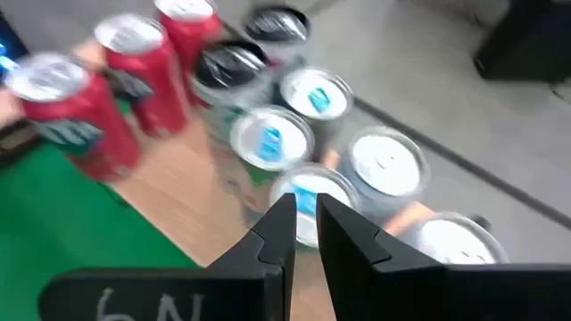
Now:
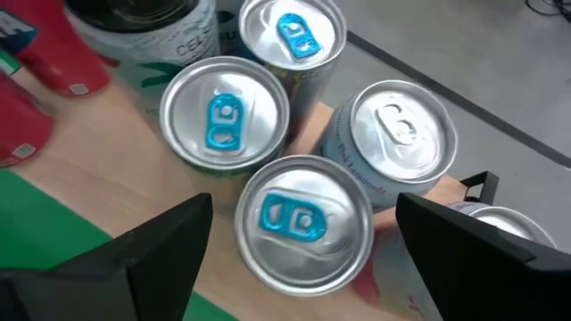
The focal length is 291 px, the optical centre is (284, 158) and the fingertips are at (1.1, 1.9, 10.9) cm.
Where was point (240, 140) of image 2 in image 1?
[279, 154]
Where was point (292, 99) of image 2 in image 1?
[316, 136]
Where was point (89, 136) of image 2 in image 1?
[162, 165]
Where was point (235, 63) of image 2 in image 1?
[281, 111]
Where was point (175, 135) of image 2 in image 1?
[241, 147]
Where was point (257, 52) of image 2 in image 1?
[294, 107]
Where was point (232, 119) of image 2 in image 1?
[276, 142]
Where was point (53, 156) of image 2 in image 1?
[138, 178]
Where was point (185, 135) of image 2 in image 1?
[247, 148]
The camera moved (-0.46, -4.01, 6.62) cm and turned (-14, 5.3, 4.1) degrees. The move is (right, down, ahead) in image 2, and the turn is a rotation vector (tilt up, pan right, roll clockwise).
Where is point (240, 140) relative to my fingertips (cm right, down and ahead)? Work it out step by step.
Match in image 1: (279, 154)
Lens distortion: small
With the camera's turn undone = (279, 154) rotated by (14, -5.3, -4.1) degrees = (248, 82)
Shift in y = 82 - 140 = -58 px
Pixels from centre = 82 - 158 = -76 px
Depth = (focal length * move down - pixels from centre * move ahead) / shift = (291 * (-4.01) - (-76) * 6.62) / (-58) = (-1166.91 - (-503.12)) / (-58) = -663.79 / (-58) = 11.4 cm
Right of the camera = (x - centre x) * depth / focal length = (240 - 284) * 11.4 / 291 = -1.7 cm
Down from the camera = (y - centre y) * depth / focal length = (140 - 158) * 11.4 / 291 = -0.7 cm
Offset = (right, down, depth) - fingertips = (-1.7, -0.7, 11.4) - (1.1, 1.9, 10.9) = (-2.8, -2.6, 0.5) cm
Between the fingers? no
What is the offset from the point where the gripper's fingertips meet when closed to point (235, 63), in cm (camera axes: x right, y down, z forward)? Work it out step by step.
Match in image 1: (281, 111)
Lens distortion: small
With the camera's turn undone = (281, 111) rotated by (14, -5.3, -4.1) degrees = (246, 34)
Shift in y = 34 - 63 = -29 px
Pixels from centre = 34 - 158 = -124 px
Depth = (focal length * move down - pixels from centre * move ahead) / shift = (291 * (-4.01) - (-124) * 6.62) / (-29) = (-1166.91 - (-820.88)) / (-29) = -346.03 / (-29) = 11.9 cm
Right of the camera = (x - centre x) * depth / focal length = (235 - 284) * 11.9 / 291 = -2.0 cm
Down from the camera = (y - centre y) * depth / focal length = (63 - 158) * 11.9 / 291 = -3.9 cm
Offset = (right, down, depth) - fingertips = (-2.0, -3.9, 11.9) - (1.1, 1.9, 10.9) = (-3.1, -5.8, 1.0) cm
Between the fingers? no
